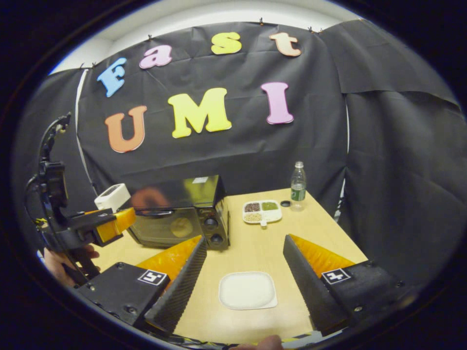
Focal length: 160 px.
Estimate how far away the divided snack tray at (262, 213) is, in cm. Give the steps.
Actual span ≈ 15.0 cm
Opposite edges: (242, 213), (281, 213)
Span in pixels = 281 - 242 = 39 px
Depth = focal length * actual span / span in pixels = 160 * 15.0 / 39 = 61.5 cm
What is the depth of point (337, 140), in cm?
83.1
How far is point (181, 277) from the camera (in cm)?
7.4
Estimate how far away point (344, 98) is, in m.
0.735
